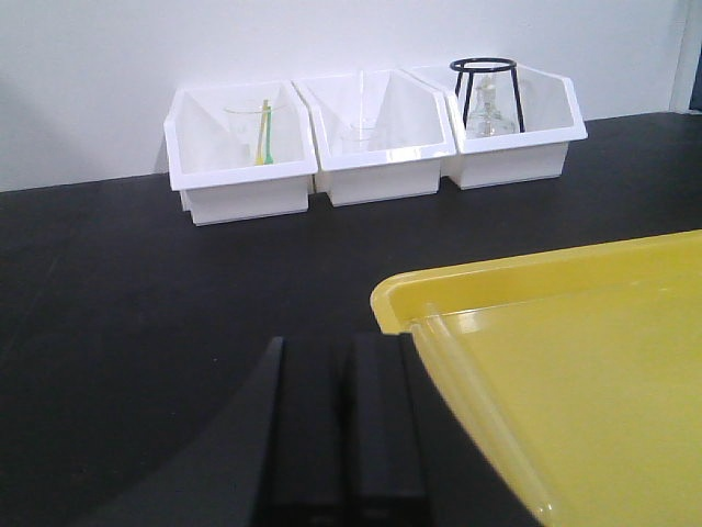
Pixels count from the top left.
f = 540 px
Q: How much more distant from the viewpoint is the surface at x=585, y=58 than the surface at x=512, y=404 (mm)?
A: 508
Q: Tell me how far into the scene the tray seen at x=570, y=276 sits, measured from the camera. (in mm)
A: 439
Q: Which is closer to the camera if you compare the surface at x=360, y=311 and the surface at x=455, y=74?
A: surface at x=360, y=311
